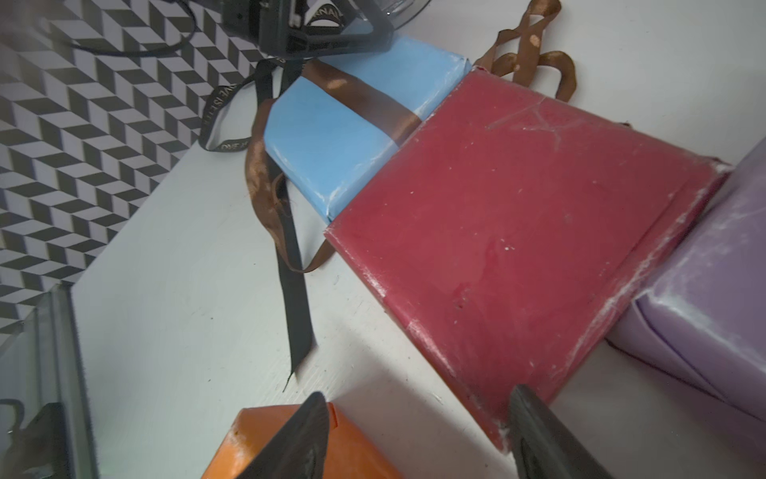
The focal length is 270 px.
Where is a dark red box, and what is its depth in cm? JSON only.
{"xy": [517, 232], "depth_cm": 12.3}
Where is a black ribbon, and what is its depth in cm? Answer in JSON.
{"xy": [294, 290], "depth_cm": 25.1}
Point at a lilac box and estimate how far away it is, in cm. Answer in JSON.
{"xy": [713, 290], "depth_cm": 9.0}
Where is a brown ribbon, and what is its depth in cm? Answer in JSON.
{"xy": [364, 102], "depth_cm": 18.8}
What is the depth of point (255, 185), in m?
0.221
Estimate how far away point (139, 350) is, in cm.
30.1
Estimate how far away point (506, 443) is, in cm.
9.3
